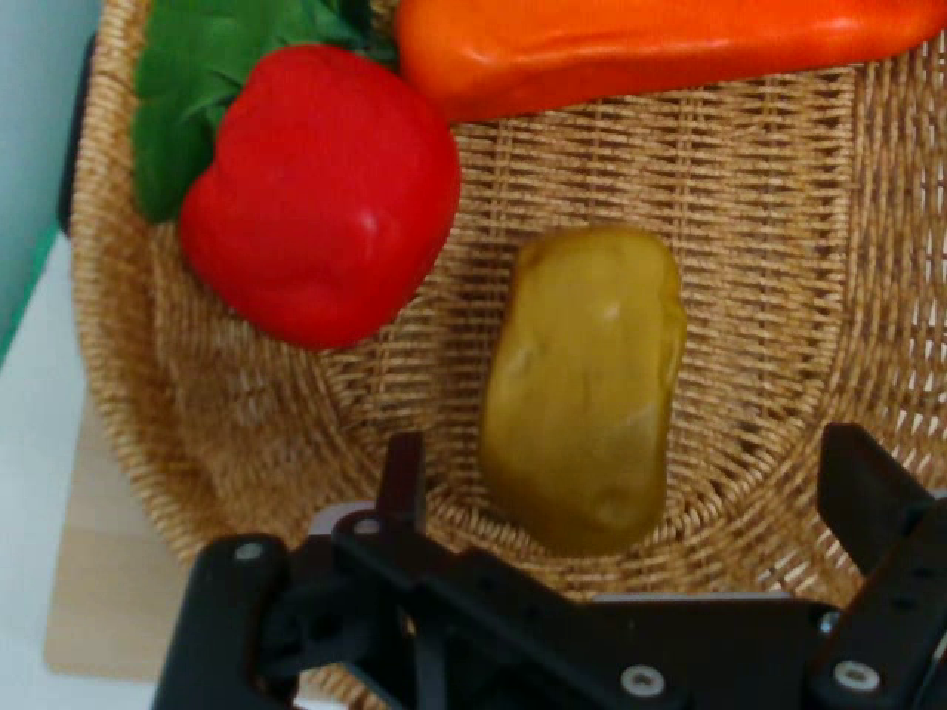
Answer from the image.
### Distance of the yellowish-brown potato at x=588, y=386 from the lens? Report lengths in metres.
0.234 metres.

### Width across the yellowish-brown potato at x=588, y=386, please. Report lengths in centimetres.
4.8 centimetres.

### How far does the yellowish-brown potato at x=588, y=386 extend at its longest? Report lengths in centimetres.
9.2 centimetres.

